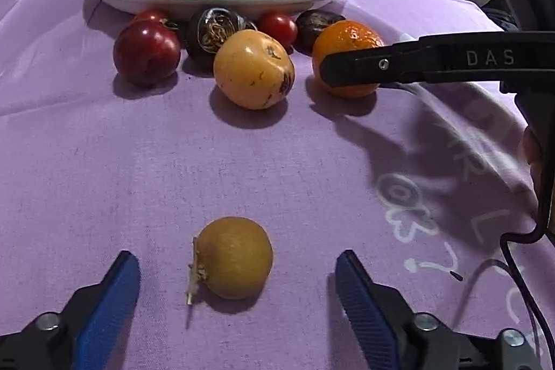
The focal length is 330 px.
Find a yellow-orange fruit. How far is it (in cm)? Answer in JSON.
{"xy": [253, 69], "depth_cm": 15.6}
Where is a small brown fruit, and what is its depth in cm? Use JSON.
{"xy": [233, 258], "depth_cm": 10.2}
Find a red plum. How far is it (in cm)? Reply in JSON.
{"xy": [146, 53], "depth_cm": 16.9}
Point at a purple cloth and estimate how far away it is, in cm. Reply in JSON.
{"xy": [21, 180], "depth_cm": 14.3}
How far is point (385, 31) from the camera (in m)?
0.247
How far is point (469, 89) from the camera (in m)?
0.203
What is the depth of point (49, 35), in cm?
23.9
